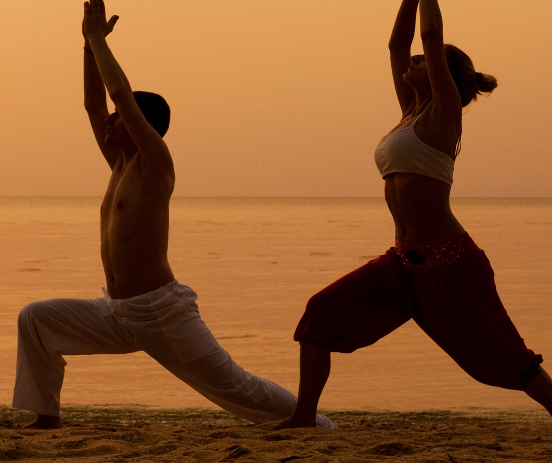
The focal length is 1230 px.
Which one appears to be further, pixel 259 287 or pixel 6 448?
pixel 259 287

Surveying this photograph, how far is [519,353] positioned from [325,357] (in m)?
1.05

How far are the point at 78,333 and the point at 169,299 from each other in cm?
59

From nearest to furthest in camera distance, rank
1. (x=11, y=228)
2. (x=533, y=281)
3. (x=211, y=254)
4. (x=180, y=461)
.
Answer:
(x=180, y=461) → (x=533, y=281) → (x=211, y=254) → (x=11, y=228)

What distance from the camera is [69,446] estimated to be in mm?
6101

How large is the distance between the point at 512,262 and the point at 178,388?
54.7ft

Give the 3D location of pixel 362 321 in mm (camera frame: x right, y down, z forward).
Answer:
(479, 497, 6876)

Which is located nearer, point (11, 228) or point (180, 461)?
point (180, 461)

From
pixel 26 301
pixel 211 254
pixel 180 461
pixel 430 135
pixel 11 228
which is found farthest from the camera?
pixel 11 228

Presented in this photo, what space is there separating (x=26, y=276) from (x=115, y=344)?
48.0ft

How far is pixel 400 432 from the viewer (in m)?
6.79

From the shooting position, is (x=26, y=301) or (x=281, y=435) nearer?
(x=281, y=435)

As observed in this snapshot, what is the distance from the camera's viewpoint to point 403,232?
6864 mm

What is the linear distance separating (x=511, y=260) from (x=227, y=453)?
68.5ft

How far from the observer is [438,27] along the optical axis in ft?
21.0

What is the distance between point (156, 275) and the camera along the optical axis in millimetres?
6935

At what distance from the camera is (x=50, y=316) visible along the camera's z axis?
7003mm

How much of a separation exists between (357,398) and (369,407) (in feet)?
1.55

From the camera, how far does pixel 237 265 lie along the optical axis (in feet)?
80.4

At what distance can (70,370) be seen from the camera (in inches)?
424

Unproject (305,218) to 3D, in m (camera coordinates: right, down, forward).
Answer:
(1.62, -0.69, 67.16)

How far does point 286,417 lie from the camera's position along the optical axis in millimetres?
7024

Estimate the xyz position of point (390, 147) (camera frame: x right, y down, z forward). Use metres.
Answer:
(0.63, -0.46, 6.74)
